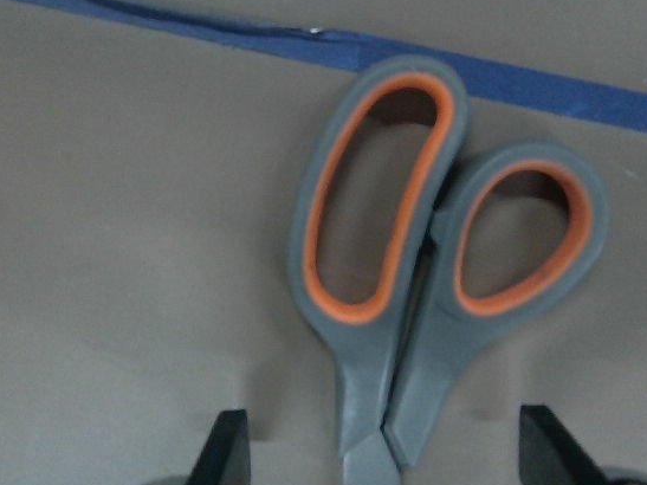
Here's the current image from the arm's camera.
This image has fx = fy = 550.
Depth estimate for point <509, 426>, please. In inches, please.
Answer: about 6.2 inches
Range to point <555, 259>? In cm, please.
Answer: about 14.5 centimetres
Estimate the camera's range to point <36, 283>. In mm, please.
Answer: about 150 millimetres
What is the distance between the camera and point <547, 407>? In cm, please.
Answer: about 14.6 centimetres
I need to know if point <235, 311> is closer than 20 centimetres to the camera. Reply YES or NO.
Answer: YES
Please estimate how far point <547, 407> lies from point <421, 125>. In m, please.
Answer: about 0.082 metres
